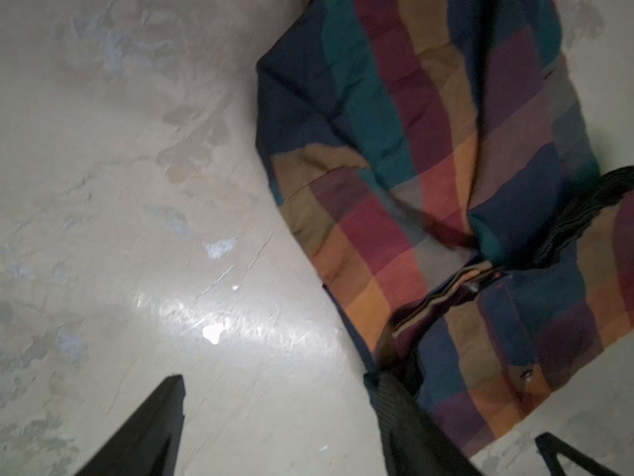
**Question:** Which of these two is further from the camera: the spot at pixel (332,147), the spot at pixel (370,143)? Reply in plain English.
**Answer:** The spot at pixel (370,143) is the farther one.

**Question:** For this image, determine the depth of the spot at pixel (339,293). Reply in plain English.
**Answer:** The spot at pixel (339,293) sits about 8.6 inches away.

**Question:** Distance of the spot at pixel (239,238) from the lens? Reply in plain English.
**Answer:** Depth: 8.9 inches.

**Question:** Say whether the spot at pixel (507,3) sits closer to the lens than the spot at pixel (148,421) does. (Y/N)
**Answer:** N

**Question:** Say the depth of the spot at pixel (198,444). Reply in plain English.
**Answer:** The camera is 10.0 inches from the spot at pixel (198,444).

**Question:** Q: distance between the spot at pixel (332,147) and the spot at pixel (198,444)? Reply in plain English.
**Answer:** Estimated: 10.7 inches.

